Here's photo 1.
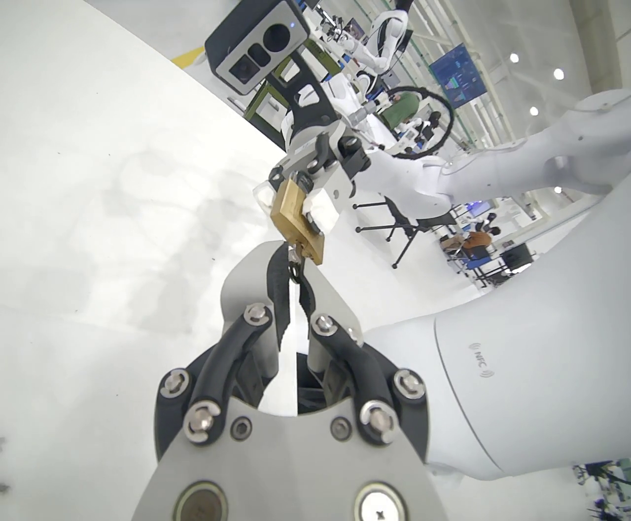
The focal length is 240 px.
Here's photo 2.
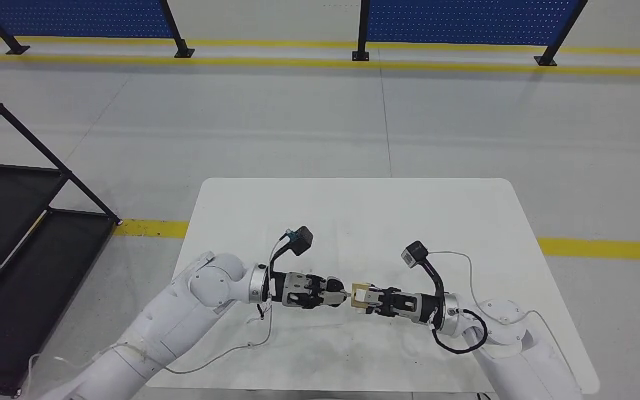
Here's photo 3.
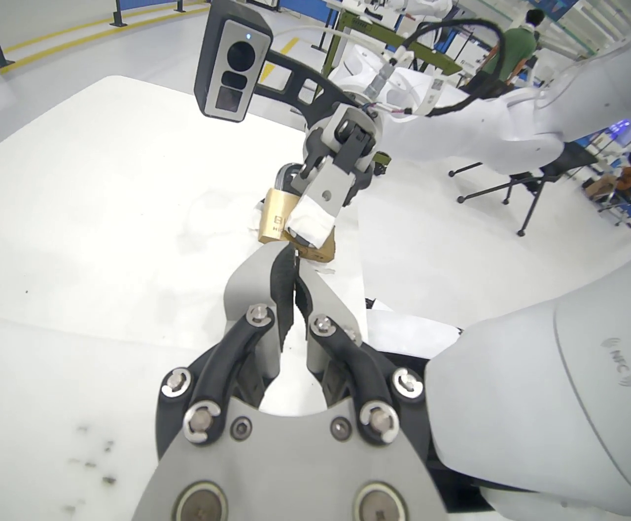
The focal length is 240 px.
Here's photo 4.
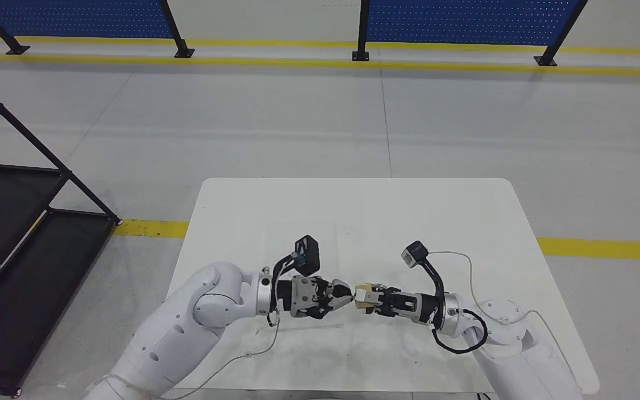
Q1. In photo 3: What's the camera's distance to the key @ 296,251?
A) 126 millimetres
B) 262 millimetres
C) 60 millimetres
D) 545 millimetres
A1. A

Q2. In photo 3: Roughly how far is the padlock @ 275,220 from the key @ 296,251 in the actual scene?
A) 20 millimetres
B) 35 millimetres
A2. A

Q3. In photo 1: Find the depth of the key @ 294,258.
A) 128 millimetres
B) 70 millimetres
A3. A

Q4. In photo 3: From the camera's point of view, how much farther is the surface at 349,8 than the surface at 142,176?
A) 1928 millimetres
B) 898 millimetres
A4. B

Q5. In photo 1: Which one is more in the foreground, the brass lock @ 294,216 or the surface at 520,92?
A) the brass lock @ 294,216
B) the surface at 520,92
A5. A

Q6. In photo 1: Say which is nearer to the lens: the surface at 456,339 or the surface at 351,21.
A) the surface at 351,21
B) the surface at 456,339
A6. B

